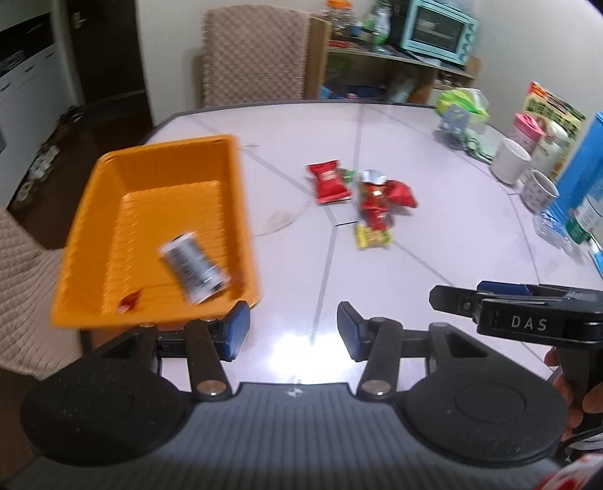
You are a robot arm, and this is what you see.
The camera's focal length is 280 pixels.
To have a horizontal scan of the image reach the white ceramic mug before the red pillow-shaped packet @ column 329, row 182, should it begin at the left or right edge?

Right.

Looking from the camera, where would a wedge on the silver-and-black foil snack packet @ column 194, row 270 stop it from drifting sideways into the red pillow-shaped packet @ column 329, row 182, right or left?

Right.

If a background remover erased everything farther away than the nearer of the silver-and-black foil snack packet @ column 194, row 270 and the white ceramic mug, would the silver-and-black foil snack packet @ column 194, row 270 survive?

Yes.

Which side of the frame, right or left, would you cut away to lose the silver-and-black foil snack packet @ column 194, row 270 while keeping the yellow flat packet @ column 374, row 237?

Left.

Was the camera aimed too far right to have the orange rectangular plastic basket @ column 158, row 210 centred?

Yes.

